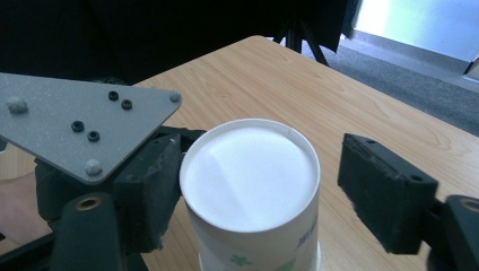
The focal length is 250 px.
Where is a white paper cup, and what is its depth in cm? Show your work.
Location: (250, 171)
Edges: (183, 194), (318, 194)
Size in the image = 318 − 183 = 135 px
True size ≈ 4.9 cm
Distance from the camera = focal length × true size / size in the image = 250 × 4.9 / 135 = 9.1 cm
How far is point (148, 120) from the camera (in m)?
0.11
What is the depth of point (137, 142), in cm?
10.6
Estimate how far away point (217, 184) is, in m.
0.08
